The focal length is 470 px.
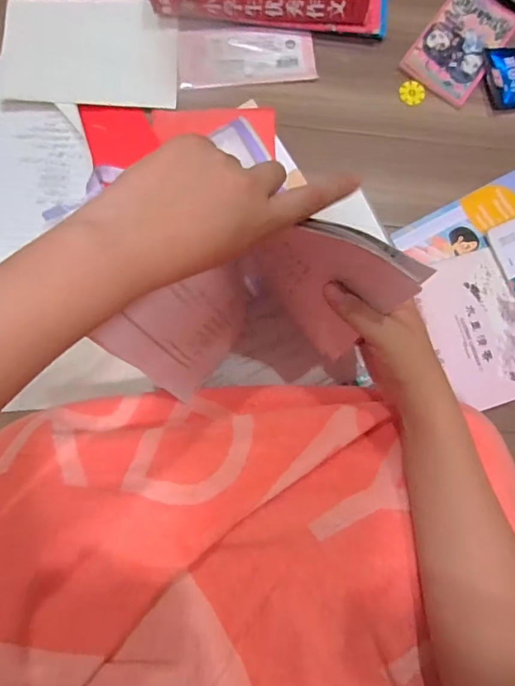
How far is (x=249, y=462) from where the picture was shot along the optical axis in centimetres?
41.5

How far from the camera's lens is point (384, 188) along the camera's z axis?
1.817 ft

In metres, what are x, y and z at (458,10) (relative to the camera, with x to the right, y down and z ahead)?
(0.256, -0.422, 0.587)

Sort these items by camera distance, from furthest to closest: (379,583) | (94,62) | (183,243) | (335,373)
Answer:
(94,62), (335,373), (379,583), (183,243)

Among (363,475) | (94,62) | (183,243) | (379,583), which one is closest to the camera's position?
(183,243)

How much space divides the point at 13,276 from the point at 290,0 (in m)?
0.518

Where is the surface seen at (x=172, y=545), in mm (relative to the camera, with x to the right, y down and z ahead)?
(-70, 168, 393)

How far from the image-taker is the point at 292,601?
1.249ft

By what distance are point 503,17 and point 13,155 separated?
634 millimetres

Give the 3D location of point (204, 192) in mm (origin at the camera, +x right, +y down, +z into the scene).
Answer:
(-29, -83, 261)

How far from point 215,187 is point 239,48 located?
0.416m

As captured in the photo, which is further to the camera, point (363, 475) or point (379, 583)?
point (363, 475)

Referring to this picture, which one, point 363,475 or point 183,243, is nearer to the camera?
point 183,243

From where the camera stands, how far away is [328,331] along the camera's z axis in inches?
15.96

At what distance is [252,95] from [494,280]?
363 mm

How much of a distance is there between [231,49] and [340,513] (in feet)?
1.779

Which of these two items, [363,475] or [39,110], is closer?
[363,475]

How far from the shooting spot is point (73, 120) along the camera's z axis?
0.558 meters

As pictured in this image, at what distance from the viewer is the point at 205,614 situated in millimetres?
406

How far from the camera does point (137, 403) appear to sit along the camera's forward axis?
0.454 m

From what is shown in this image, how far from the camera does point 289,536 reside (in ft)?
1.298

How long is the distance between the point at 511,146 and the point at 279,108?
0.949ft

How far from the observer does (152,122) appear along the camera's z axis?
1.857 ft
